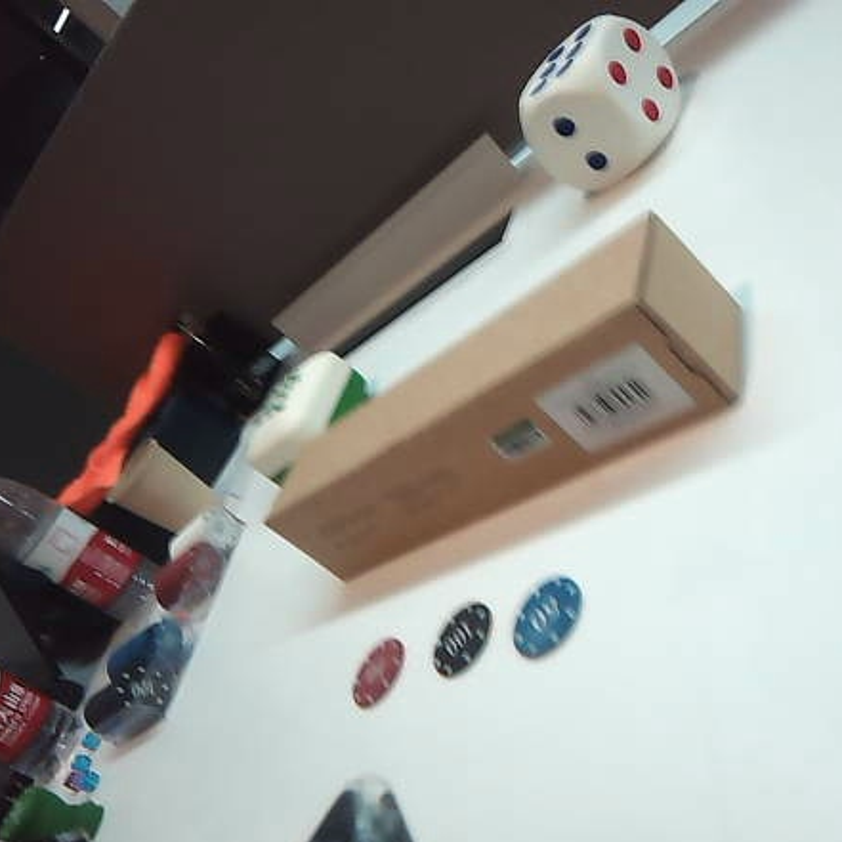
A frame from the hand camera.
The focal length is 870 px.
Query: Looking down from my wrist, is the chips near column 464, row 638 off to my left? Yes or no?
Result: No
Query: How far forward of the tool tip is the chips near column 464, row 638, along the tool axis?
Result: That'd be 243 mm.
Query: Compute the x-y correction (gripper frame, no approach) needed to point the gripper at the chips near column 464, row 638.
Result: Shift 12 mm to the right and 207 mm down.
